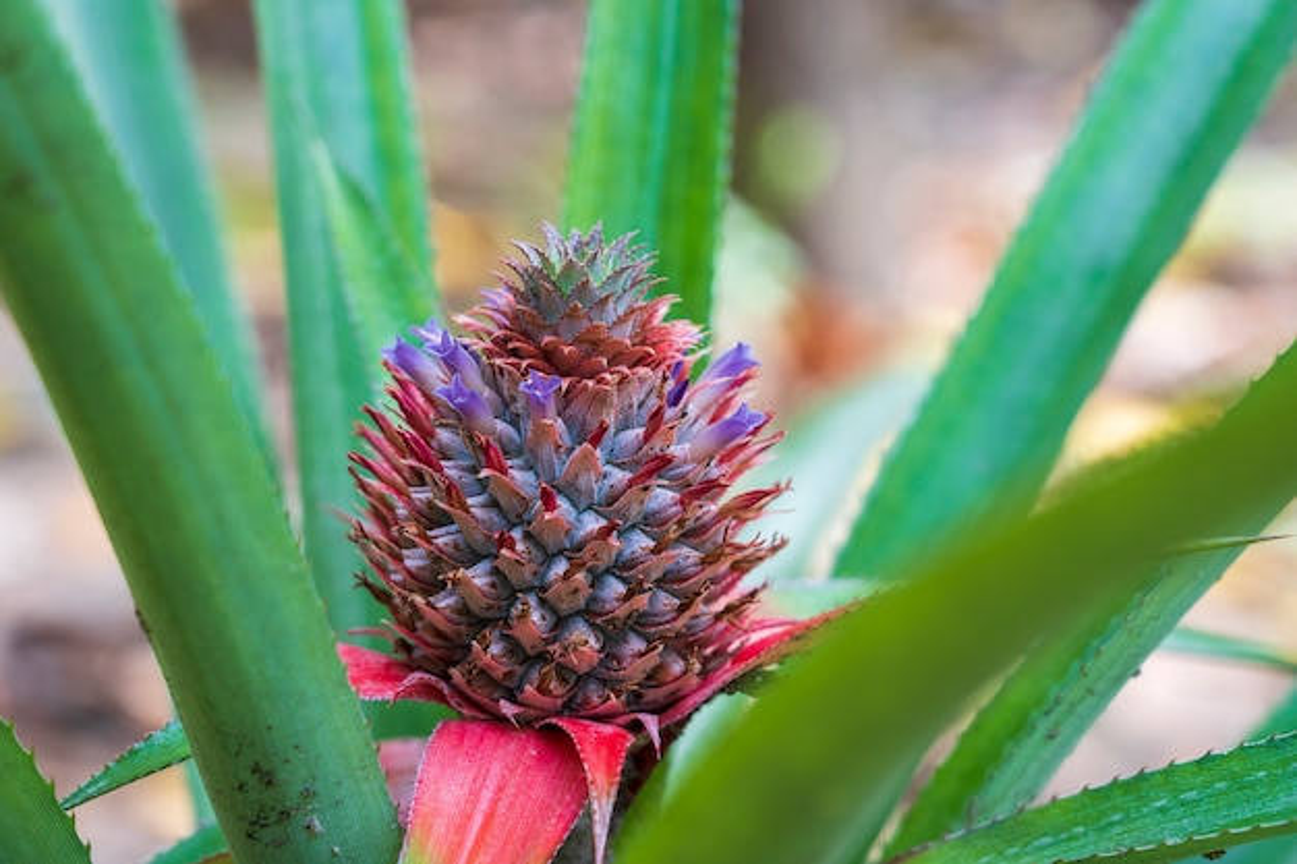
pixel (1229,48) or the green leaf at (1065,693) farther away	pixel (1229,48)
the small purple blossom at (726,432)/pixel (233,560) closer to camera	pixel (233,560)
foreground pick, pixel (1012,313) vs the green leaf blade at (133,765)	green leaf blade at (133,765)
lens-to-pixel (1277,450) distance (millimeters)	308
